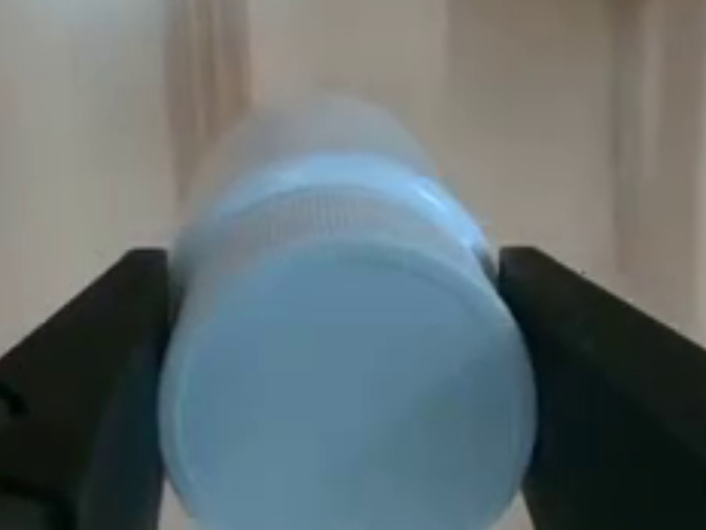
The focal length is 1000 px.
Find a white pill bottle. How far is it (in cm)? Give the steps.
Location: (342, 367)
Endpoints: (168, 344), (524, 344)
Apparent size = 524 − 168 = 356 px
Real size ≈ 3.1 cm
Distance = focal length × real size / apparent size = 1000 × 3.1 / 356 = 8.7 cm
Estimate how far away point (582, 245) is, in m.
0.227
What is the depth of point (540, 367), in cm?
8.7
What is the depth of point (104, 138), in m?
0.226
